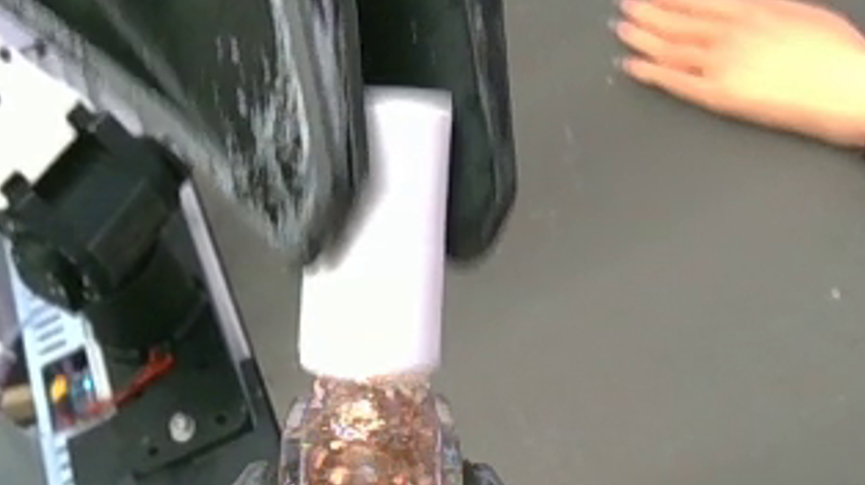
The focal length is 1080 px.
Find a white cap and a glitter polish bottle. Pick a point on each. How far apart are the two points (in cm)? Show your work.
White cap: pixel (373, 290), depth ≈ 12.1 cm
Glitter polish bottle: pixel (367, 456), depth ≈ 12.3 cm
Difference in the image plane ≈ 1.9 cm
Depth difference = 12.3 − 12.1 = 0.2 cm
Total distance = √(difference in the image plane² + depth difference²) = √(1.9² + 0.2²) = 1.9 cm
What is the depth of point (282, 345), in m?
0.609
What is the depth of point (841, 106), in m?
0.555
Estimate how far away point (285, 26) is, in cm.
10.9
